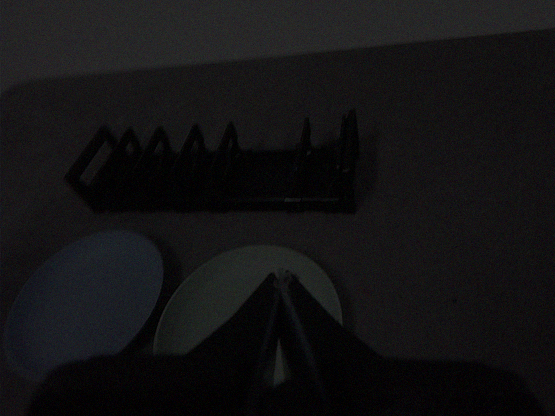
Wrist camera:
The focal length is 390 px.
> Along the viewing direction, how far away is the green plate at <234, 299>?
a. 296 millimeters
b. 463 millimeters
b
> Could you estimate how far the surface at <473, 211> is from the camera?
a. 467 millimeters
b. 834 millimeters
a
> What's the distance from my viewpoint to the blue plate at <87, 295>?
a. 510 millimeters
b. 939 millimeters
a
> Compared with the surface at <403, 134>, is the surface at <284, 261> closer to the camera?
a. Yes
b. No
a
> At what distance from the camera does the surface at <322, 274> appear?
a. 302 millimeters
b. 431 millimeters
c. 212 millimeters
b
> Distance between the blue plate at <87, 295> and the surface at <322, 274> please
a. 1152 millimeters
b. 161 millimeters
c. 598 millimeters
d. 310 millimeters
d
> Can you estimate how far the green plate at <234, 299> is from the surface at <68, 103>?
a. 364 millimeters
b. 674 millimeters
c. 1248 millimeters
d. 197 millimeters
b
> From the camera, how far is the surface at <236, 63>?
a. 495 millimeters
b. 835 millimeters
b
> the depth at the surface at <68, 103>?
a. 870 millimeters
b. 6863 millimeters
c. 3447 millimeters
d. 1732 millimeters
a
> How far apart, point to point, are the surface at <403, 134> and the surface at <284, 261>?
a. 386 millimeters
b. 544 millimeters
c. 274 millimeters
c
